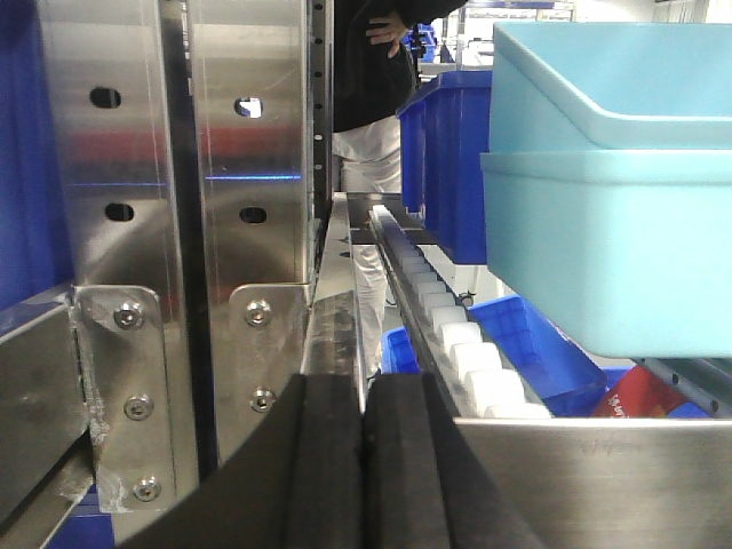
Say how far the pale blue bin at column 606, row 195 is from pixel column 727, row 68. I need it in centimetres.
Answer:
29.8 centimetres
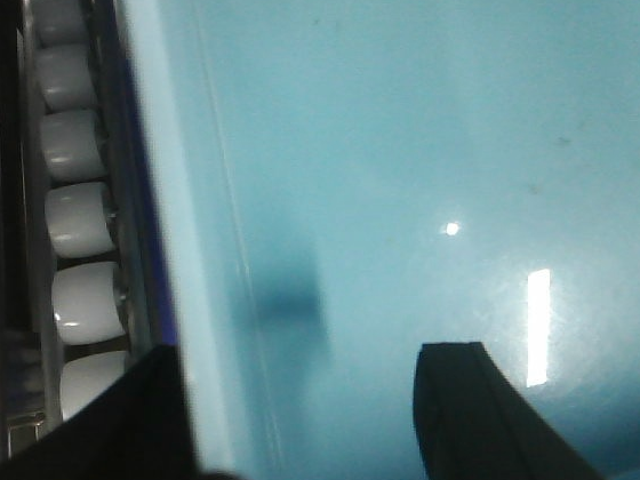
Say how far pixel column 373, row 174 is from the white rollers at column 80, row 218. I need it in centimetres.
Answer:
13.2 centimetres
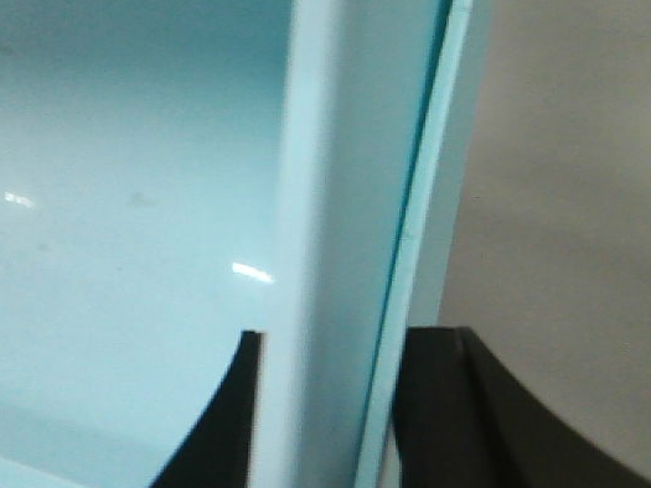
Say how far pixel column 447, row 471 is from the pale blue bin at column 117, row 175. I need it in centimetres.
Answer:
15.8 centimetres
